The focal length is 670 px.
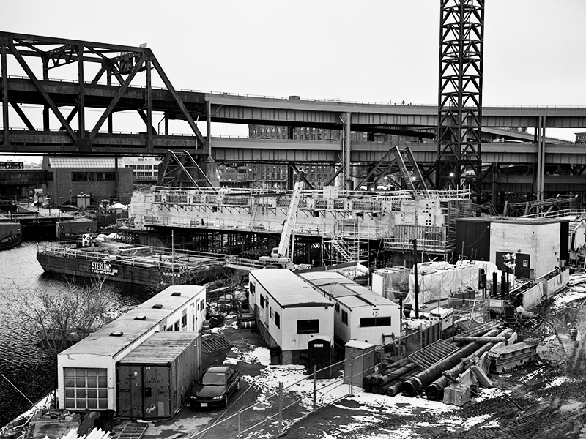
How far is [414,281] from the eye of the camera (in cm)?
3129

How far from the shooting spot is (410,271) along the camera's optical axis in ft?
120

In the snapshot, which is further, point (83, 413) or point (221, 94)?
point (221, 94)

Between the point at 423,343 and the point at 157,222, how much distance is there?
1803 inches

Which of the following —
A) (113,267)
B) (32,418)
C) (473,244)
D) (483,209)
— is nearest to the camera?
(32,418)

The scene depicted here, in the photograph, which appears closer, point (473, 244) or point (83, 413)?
point (83, 413)

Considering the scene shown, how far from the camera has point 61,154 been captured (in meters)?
65.9

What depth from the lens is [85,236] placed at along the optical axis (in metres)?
69.0

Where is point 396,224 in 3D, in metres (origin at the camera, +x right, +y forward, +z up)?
(8.06, 52.32, -0.37)

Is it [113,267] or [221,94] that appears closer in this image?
[113,267]

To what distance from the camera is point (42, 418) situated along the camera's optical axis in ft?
60.6

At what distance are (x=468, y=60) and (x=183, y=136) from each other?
3124cm

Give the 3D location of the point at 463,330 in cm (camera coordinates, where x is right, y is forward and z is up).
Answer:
(726, 2865, -473)

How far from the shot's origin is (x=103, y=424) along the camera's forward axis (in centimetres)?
1879

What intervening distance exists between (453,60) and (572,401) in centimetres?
5441

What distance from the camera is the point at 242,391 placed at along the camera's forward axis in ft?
71.3

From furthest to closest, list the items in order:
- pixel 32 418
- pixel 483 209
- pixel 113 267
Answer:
1. pixel 483 209
2. pixel 113 267
3. pixel 32 418

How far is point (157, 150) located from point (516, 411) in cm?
5810

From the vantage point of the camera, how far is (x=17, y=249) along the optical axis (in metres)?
78.8

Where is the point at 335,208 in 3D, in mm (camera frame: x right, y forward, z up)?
(3485, 54725, 923)

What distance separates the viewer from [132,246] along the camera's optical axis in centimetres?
6562

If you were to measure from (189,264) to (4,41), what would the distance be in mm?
26954

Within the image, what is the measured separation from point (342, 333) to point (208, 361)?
533 cm
